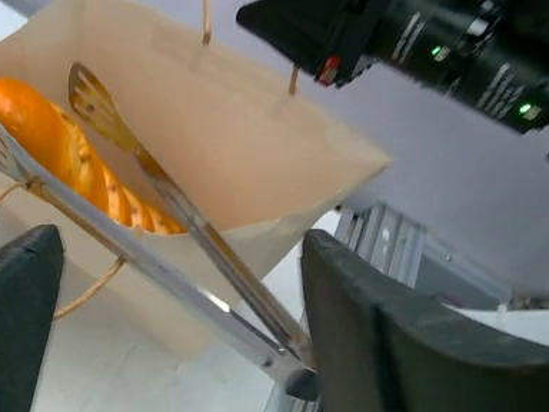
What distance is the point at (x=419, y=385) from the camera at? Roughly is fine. roughly 3 in
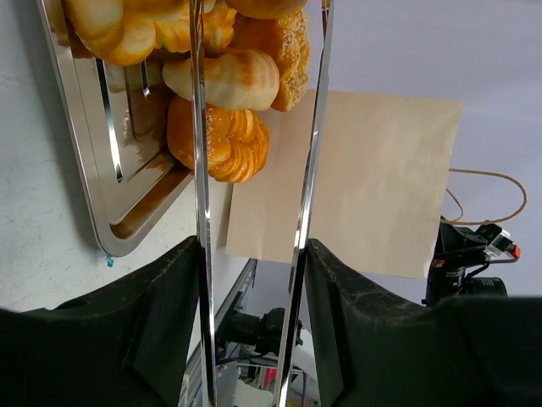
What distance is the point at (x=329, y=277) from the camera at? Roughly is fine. roughly 4 in
